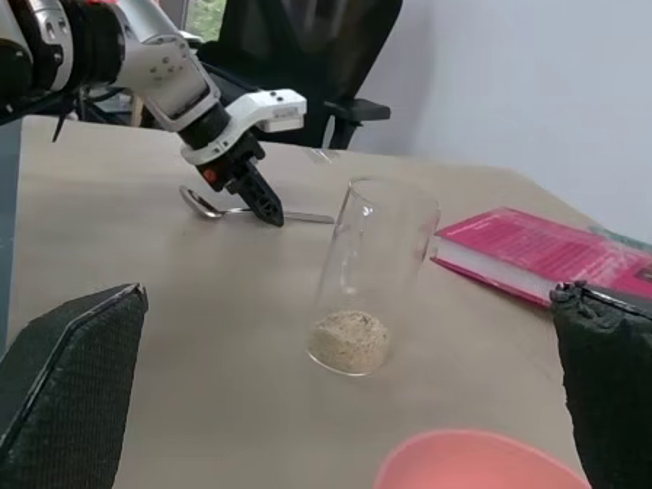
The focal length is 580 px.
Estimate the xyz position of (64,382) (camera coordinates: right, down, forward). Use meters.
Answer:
(-0.031, 0.016, 0.066)

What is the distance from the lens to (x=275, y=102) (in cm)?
54.9

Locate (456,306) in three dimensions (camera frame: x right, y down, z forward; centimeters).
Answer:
(12.0, 5.7, 53.2)

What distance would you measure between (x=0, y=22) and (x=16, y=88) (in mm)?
38

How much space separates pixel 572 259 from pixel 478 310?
12.3 centimetres

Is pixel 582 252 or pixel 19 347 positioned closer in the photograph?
pixel 19 347

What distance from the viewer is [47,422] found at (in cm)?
6.1

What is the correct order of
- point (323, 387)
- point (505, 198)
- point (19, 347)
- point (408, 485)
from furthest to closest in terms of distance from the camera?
point (505, 198)
point (323, 387)
point (408, 485)
point (19, 347)

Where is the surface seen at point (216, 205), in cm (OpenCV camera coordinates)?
(-11.2, -4.0, 58.5)

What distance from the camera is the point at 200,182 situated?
631 mm

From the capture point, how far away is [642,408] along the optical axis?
0.074 meters

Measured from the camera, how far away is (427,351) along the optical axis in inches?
17.65

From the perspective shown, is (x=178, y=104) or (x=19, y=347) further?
(x=178, y=104)

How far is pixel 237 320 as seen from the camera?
423mm

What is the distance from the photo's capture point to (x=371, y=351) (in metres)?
0.406

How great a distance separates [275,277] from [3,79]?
0.830 ft

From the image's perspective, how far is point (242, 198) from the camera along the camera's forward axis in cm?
56.6

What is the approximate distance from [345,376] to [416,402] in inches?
2.02

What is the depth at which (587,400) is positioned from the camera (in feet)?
0.289

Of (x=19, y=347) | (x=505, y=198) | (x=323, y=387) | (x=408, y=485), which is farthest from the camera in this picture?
(x=505, y=198)

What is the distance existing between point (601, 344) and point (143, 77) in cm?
43.6

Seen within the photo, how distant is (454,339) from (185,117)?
0.300 meters

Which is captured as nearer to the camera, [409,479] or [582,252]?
[409,479]
